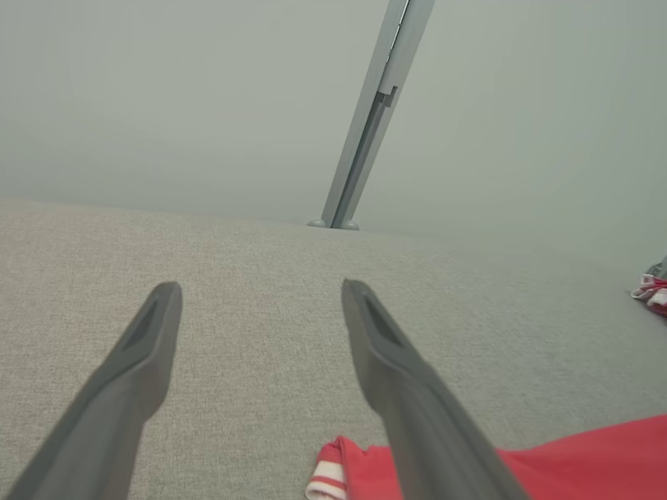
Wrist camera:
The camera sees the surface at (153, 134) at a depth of 59.0 centimeters.
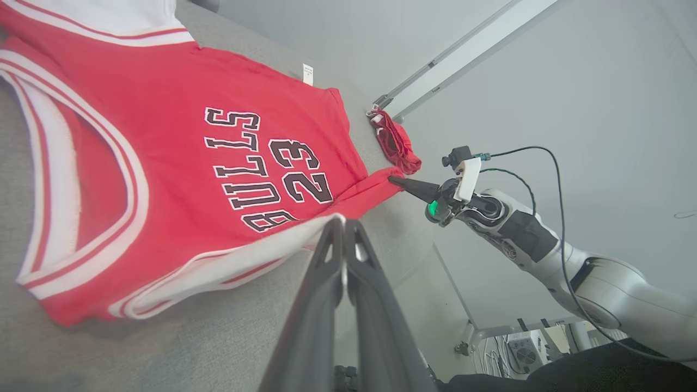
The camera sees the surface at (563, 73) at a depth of 95.1 centimeters.
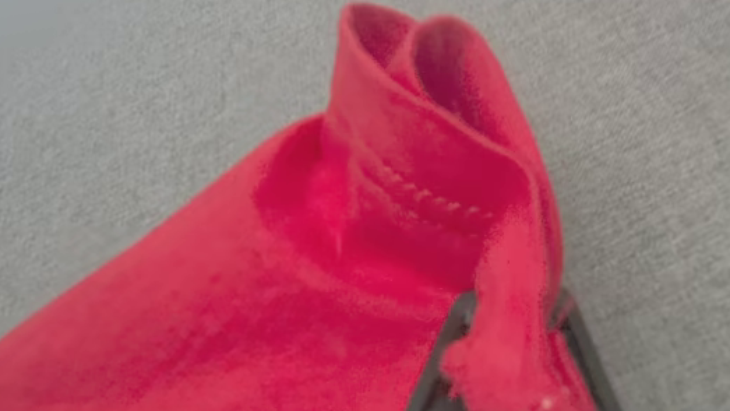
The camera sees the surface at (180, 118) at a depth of 21.0 centimeters.
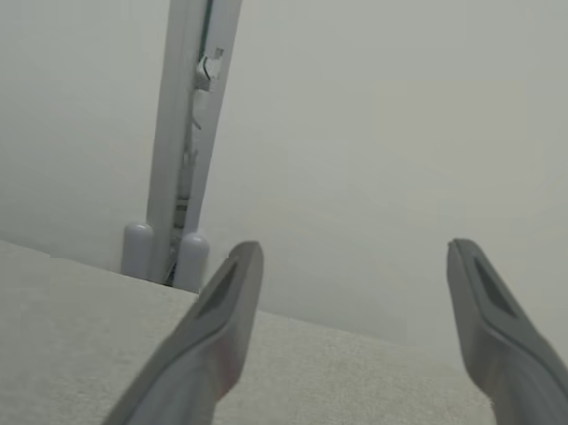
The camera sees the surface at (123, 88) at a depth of 56.1 centimeters.
